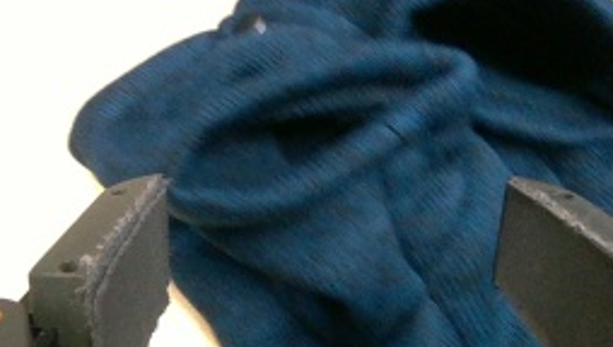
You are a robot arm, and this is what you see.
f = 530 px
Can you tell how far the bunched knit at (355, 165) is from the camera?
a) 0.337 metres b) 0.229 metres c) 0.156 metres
c)
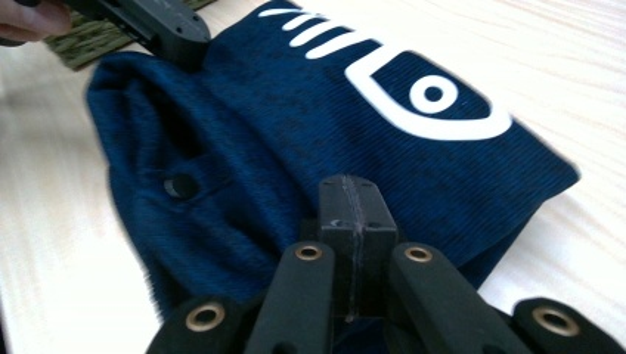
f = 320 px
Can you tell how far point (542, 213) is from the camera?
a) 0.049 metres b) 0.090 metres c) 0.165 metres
c)
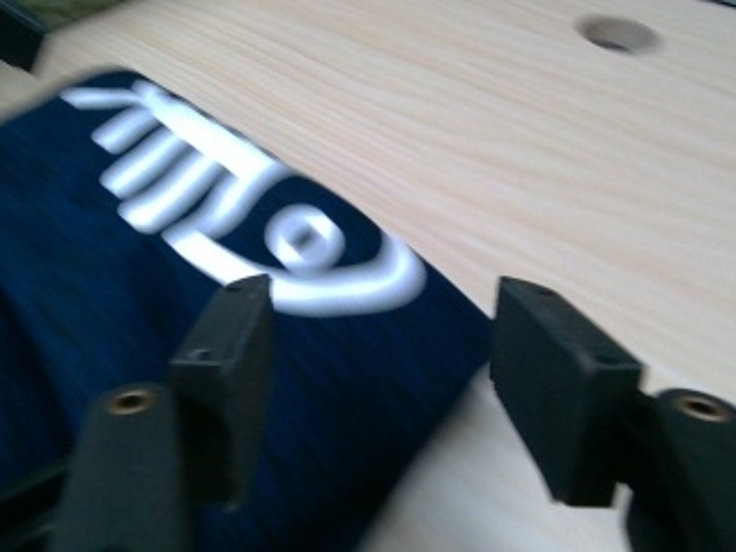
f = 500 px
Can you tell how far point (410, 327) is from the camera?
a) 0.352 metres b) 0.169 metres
b)
